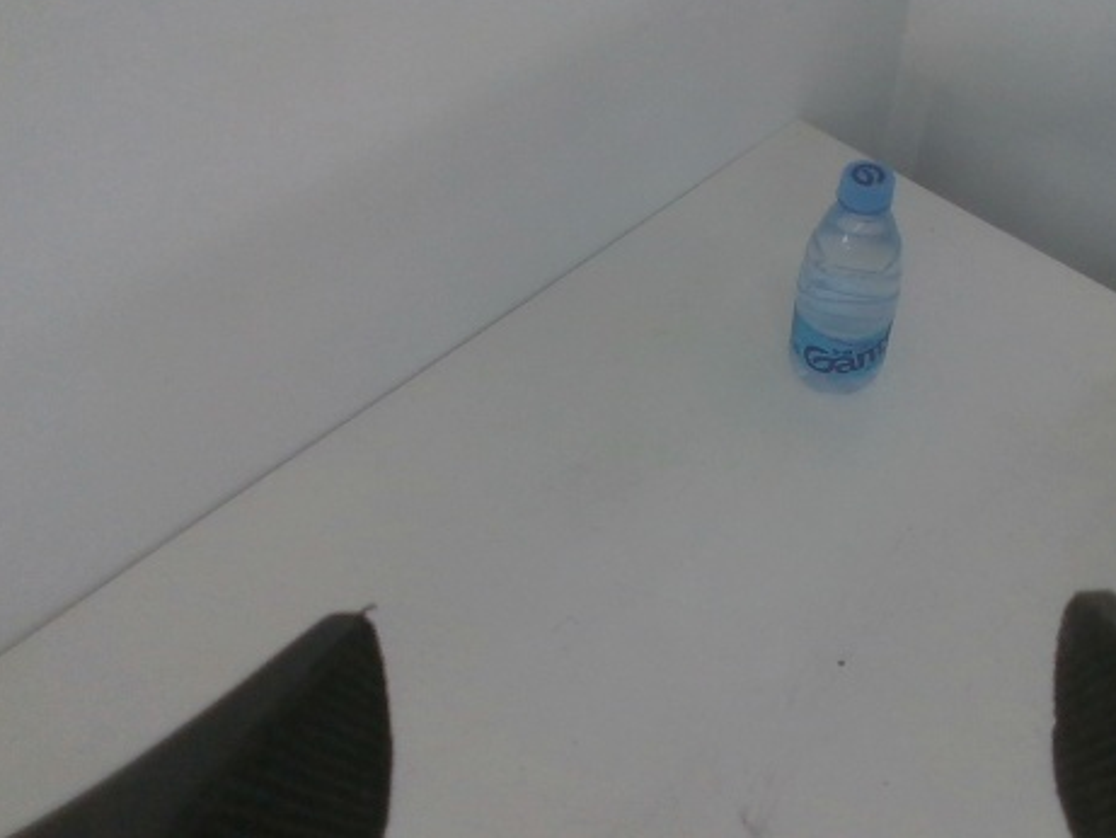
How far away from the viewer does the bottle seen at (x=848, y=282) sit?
64.2 centimeters

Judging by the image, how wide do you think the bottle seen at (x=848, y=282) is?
6.2 centimeters

